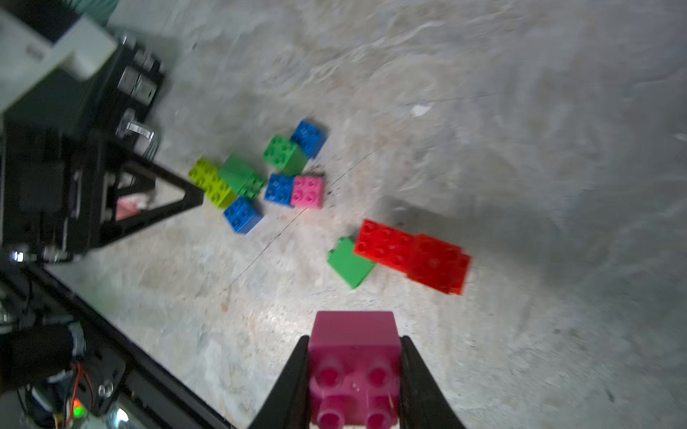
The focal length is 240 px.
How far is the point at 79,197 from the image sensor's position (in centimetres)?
13.8

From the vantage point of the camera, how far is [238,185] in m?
0.278

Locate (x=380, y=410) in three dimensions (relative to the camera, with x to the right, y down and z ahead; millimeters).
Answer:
(10, 59, 77)

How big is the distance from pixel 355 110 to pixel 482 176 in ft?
0.543

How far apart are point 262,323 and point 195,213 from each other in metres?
0.163

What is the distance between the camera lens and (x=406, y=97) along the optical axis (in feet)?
0.972

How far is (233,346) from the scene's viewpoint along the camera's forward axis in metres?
0.282

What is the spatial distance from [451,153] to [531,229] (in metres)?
0.110

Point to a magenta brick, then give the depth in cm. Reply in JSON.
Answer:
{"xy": [353, 367], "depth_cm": 7.9}

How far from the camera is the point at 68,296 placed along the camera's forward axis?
333 mm

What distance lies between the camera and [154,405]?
0.284 m

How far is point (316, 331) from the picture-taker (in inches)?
3.37

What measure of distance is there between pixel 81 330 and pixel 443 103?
1.705 feet

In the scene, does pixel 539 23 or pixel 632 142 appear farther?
pixel 539 23

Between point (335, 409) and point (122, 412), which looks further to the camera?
point (122, 412)

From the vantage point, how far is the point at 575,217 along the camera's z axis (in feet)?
0.802

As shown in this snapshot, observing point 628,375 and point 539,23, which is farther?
point 539,23

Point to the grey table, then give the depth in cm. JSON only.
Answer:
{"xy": [520, 185], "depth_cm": 25.8}

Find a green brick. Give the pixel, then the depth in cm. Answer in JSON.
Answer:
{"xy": [349, 265], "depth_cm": 24.2}

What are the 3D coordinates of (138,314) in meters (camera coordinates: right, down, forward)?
(-0.274, 0.123, 0.311)
